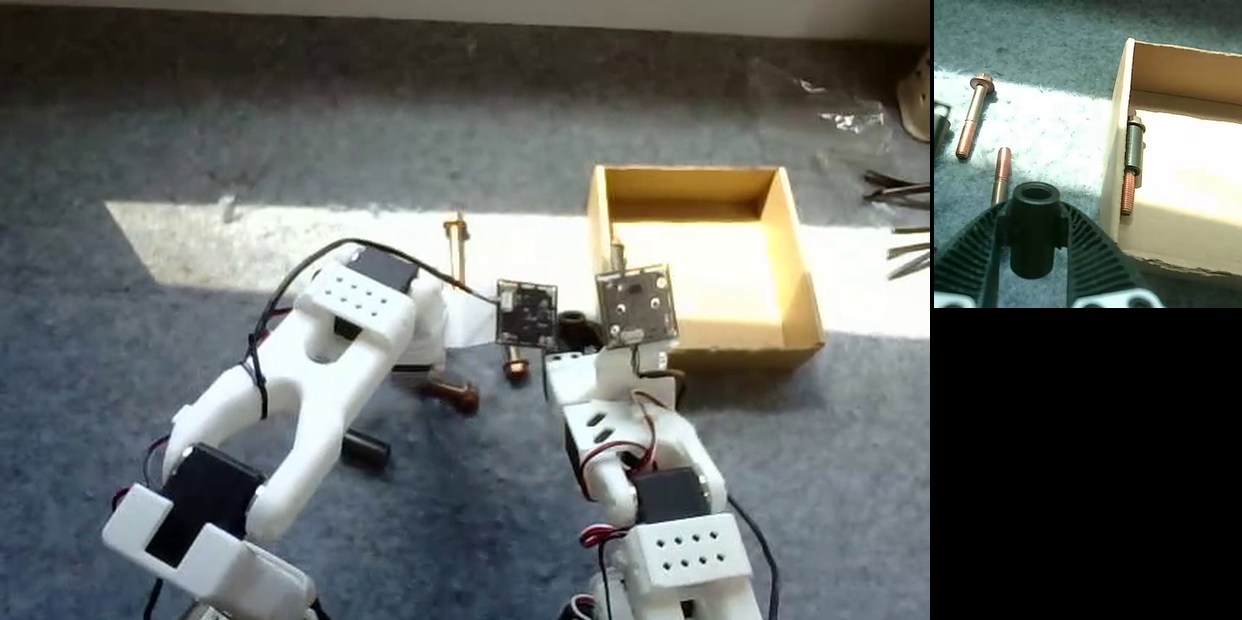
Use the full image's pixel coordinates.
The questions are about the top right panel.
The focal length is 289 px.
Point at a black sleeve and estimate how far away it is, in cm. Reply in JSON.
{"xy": [1034, 237], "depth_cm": 11.1}
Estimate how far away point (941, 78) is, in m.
0.254
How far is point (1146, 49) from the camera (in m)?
0.213
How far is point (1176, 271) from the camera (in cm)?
13.8
